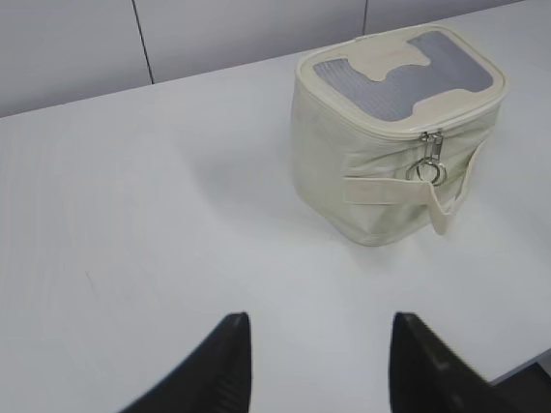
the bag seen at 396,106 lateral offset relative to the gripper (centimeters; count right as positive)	7.0
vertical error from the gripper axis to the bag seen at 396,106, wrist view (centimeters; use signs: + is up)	1.4
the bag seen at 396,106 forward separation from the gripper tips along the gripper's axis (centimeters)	31.0
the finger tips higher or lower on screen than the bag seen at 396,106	lower
